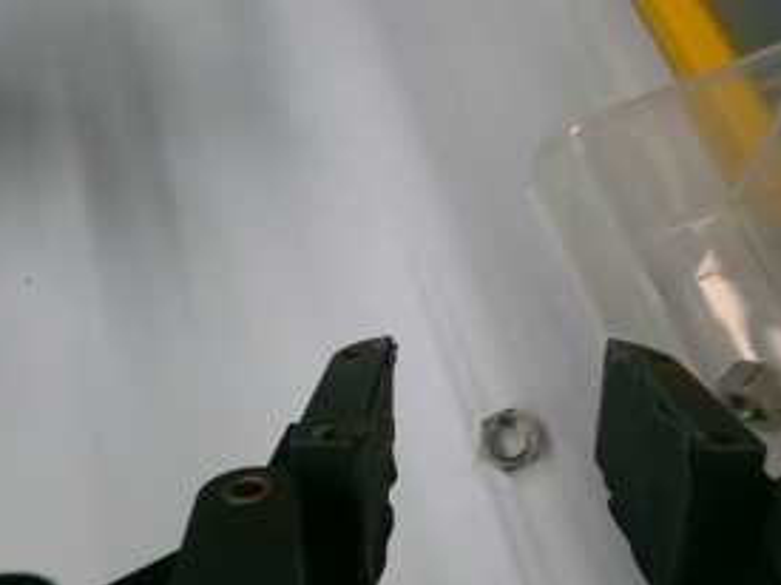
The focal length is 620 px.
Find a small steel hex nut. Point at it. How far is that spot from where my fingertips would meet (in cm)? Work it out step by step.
Where the fingertips would meet: at (485, 376), depth ≈ 11.2 cm
Small steel hex nut: at (512, 438), depth ≈ 23.2 cm
Ahead = object depth - fingertip depth = 23.2 - 11.2 = 12.0 cm
Right of the fingertips ≈ 2.0 cm
Down from the fingertips ≈ 3.0 cm
Straight-line distance = sqrt(ahead^2 + right^2 + down^2) = sqrt(12.0^2 + 2.0^2 + 3.0^2) = 12.5 cm
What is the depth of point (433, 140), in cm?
28.0
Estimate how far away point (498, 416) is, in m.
0.23
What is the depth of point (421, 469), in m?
0.23
